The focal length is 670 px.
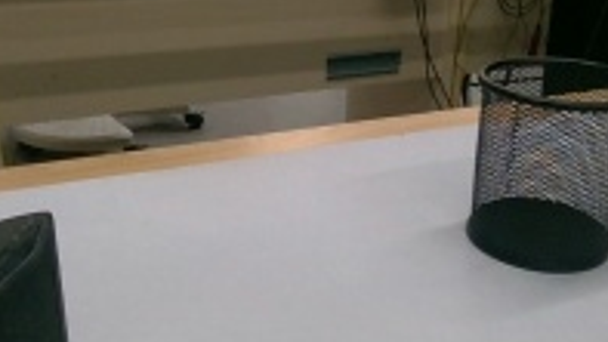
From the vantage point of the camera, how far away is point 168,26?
1.494 m

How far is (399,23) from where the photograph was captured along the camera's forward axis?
67.01 inches

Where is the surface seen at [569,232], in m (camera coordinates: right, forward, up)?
(0.142, 0.357, -0.033)

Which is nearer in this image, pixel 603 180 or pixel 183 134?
pixel 603 180

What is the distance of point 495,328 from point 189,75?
133.0cm

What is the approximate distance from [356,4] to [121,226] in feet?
4.351

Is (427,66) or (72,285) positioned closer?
(72,285)

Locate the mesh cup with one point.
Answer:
(553, 161)

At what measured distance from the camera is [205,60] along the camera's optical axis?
1.562 m

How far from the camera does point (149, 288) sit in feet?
1.136

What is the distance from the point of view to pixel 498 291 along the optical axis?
0.348 m

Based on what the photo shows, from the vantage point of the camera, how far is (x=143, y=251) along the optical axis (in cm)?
38.0

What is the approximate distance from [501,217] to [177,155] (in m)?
0.295

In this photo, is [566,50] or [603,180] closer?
[603,180]

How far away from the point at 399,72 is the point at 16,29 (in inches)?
36.40

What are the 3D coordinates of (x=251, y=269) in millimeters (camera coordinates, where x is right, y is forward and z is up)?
(-29, 365, -54)

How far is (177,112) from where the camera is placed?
2337mm

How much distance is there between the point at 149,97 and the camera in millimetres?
1550
